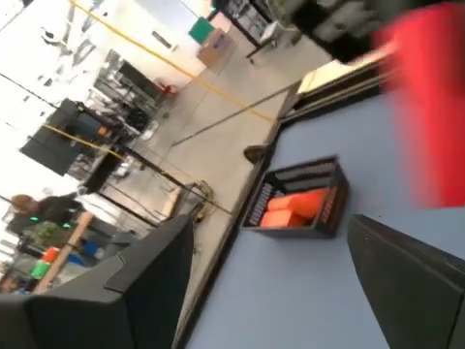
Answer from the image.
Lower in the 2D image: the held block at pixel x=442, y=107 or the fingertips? The fingertips.
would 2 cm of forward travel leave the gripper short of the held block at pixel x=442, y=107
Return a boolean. False
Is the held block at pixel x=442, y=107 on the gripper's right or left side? Right.
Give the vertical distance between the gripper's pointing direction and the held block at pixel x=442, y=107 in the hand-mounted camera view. Up 4.2 cm.
